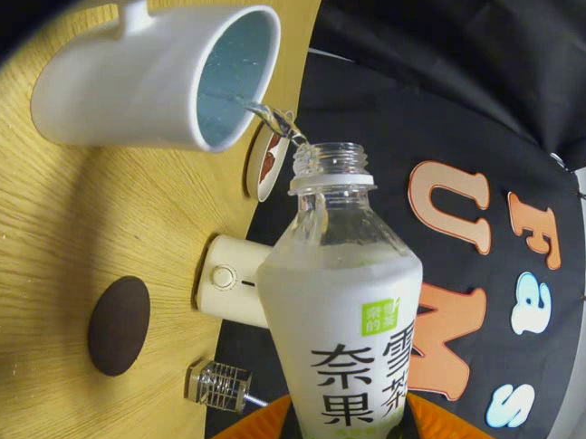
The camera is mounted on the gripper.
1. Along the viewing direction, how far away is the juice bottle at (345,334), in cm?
8 cm
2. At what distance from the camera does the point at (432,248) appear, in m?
0.67 m
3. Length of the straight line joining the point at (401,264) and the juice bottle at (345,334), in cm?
3 cm
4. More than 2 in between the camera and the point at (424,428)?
yes
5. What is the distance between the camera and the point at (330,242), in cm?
9 cm
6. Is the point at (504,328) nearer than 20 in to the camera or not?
no
